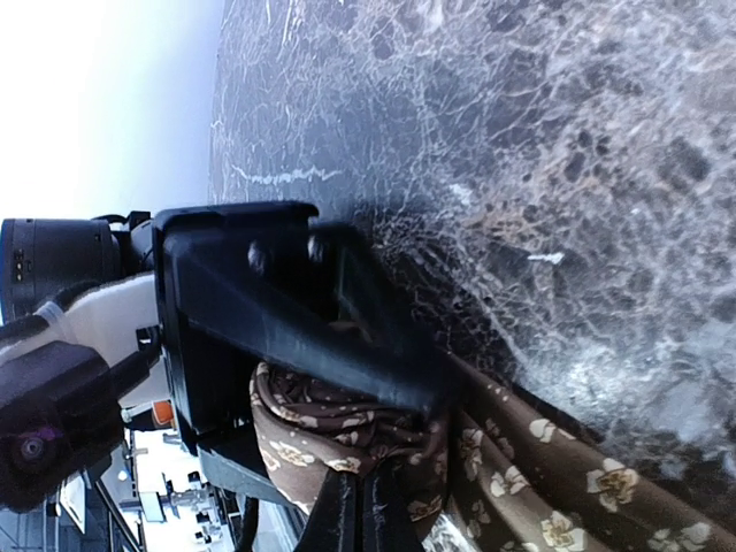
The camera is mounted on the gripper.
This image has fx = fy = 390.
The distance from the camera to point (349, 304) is 4.8 in.
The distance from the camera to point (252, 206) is 5.6 in.
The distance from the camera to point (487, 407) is 3.3 in.
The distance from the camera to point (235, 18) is 15.4 in.
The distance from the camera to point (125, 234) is 8.0 in.
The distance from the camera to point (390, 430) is 3.5 in.
